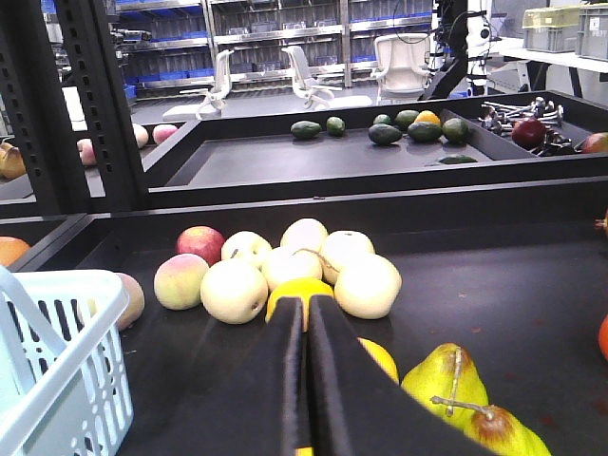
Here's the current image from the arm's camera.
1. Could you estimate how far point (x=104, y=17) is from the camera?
31.1 in
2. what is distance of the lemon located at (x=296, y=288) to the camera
22.7 in
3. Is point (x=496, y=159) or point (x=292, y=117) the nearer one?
point (x=496, y=159)
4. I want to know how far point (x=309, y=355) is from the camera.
4.3 in
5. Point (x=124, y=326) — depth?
24.3 in
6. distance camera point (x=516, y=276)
26.0 in
